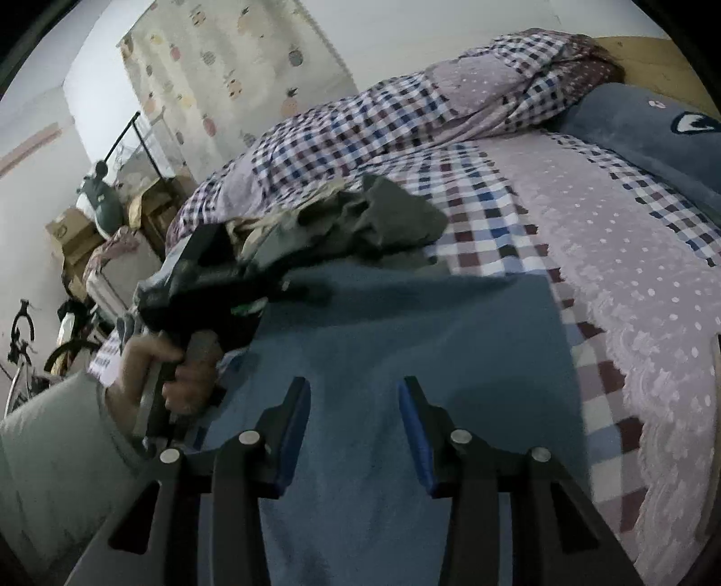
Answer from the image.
How far does the camera sit from the surface at <360, 103>?
65.5 centimeters
closest to cam between the surface at <308, 498> and the surface at <259, 175>?
The surface at <308, 498>
i need the depth for the surface at <314, 308>
24.4 centimeters
Which of the surface at <493, 401> and the surface at <125, 241> is at the front, depth-wise?
The surface at <493, 401>
